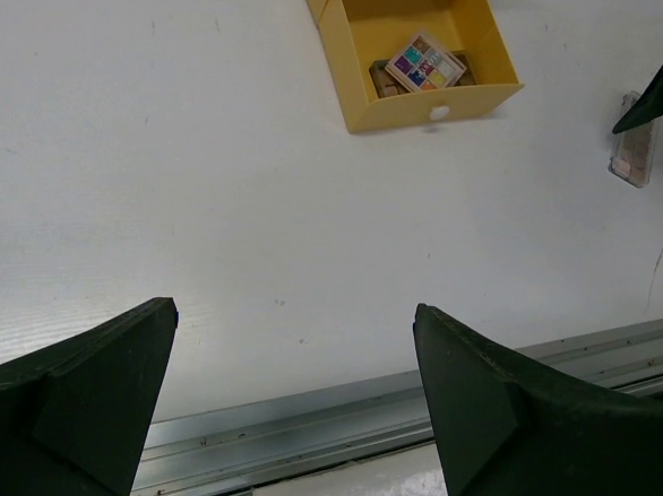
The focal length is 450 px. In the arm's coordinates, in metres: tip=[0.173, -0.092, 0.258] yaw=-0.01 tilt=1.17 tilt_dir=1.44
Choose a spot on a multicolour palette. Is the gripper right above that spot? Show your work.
Multicolour palette: pixel (424, 66)
Where the gripper would land: (225, 354)
Gap right in the image ≈ 0.197 m
Gap up in the image ≈ 0.314 m
Image right, in the arm's axes = (cos(yaw), sin(yaw)) = (cos(-0.01), sin(-0.01)) = (1.000, -0.010)
Image up, in the arm's axes = (-sin(yaw), cos(yaw)) = (0.010, 1.000)
Move = gap right × image right + gap up × image up = 0.197 × (1.000, -0.010) + 0.314 × (0.010, 1.000) = (0.200, 0.312) m
Target = tip + move = (0.173, -0.092) + (0.200, 0.312) = (0.373, 0.220) m
Distance to move = √(0.200² + 0.312²) = 0.371 m
Lined up (within 0.02 m)? 0.371 ≥ 0.02, so no
